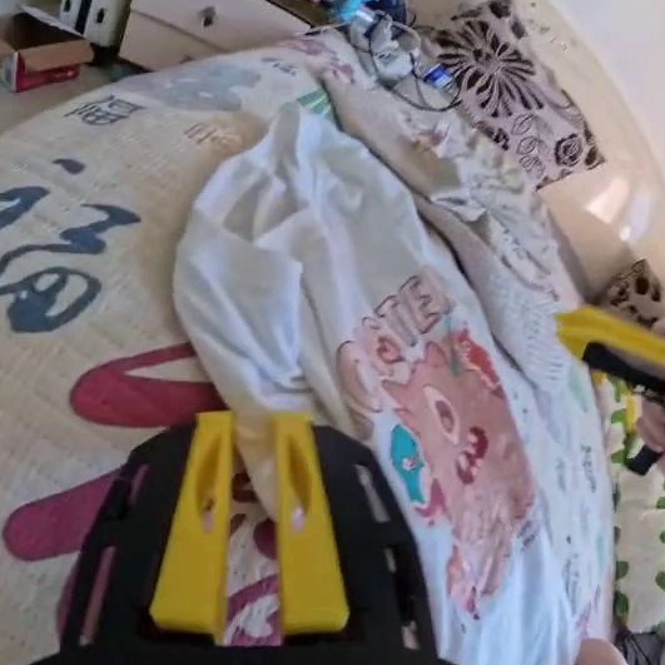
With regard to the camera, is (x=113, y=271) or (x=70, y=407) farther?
(x=113, y=271)

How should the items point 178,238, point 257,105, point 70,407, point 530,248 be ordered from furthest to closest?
1. point 530,248
2. point 257,105
3. point 178,238
4. point 70,407

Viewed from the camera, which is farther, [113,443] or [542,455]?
[542,455]

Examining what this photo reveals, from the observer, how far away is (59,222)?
0.177 m

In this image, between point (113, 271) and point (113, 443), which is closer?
point (113, 443)

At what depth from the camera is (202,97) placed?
1.083 ft

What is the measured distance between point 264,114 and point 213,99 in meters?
0.064

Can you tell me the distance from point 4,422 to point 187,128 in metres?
0.296

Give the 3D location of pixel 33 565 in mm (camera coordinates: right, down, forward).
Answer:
(-131, 100, 93)

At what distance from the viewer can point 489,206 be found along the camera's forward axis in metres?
0.761

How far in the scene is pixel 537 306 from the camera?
488mm

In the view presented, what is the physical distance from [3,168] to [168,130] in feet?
0.488

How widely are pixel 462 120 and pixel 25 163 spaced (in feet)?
3.348

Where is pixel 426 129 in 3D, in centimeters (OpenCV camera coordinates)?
(17.1, -34.5, 55.6)

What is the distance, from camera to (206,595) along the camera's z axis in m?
0.051

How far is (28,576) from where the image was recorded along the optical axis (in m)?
0.089

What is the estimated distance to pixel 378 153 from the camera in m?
0.457

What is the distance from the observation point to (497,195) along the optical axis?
79.4 centimetres

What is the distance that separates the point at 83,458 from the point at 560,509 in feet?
2.079

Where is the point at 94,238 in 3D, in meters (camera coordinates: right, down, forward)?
(-0.146, -0.067, 0.188)

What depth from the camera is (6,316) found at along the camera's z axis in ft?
0.443

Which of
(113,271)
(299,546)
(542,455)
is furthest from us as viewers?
(542,455)

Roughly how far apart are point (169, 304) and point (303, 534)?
17.3cm
